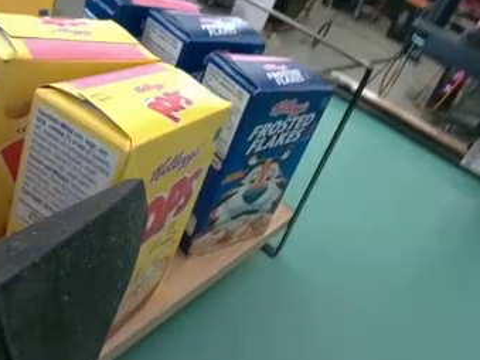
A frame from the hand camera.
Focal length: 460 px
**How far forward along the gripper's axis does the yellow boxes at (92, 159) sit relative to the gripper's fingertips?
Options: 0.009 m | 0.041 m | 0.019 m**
0.041 m

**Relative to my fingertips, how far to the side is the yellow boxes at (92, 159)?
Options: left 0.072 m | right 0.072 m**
left 0.072 m

